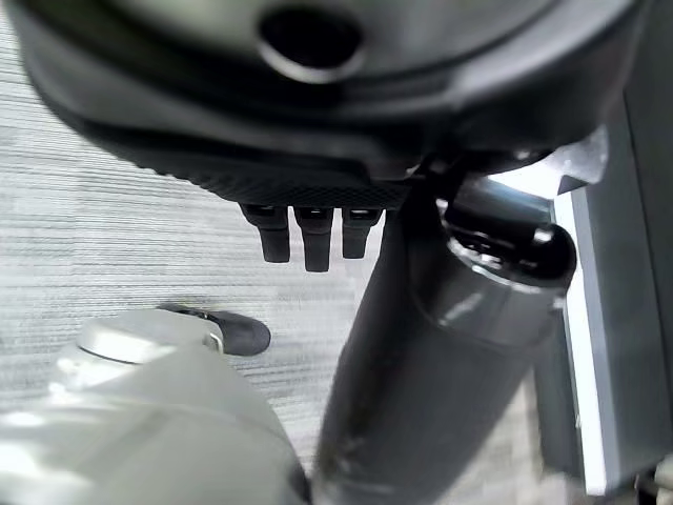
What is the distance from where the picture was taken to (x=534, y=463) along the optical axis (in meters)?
0.792

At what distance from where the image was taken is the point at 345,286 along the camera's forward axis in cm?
68.7

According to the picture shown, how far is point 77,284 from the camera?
0.513 metres

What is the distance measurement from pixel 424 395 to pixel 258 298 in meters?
0.577

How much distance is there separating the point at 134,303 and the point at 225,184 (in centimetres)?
57.8

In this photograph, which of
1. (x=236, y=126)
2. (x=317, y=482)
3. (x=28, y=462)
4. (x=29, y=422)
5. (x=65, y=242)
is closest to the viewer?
(x=236, y=126)

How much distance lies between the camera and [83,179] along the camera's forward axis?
527 mm

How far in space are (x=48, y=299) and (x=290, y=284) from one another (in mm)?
379

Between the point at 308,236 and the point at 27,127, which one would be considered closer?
the point at 308,236

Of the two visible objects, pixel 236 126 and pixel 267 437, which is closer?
pixel 236 126

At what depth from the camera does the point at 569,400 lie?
67.4 centimetres

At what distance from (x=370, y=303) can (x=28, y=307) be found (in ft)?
2.137

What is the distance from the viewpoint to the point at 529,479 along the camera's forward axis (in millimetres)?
780

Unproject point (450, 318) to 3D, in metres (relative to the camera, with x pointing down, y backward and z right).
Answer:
(0.010, -0.061, 0.019)

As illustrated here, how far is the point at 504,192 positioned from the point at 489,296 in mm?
19

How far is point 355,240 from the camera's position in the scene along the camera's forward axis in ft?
0.486

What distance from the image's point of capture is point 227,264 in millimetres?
595

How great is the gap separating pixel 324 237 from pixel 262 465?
0.132 metres

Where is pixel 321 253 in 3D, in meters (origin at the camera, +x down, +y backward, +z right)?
(-0.008, -0.217, -0.020)

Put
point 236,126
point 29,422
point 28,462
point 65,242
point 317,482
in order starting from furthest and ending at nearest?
1. point 65,242
2. point 29,422
3. point 28,462
4. point 317,482
5. point 236,126

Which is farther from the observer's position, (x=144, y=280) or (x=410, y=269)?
(x=144, y=280)

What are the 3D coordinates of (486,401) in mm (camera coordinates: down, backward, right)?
(29, -67, 28)

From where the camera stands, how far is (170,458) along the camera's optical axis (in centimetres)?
16.1
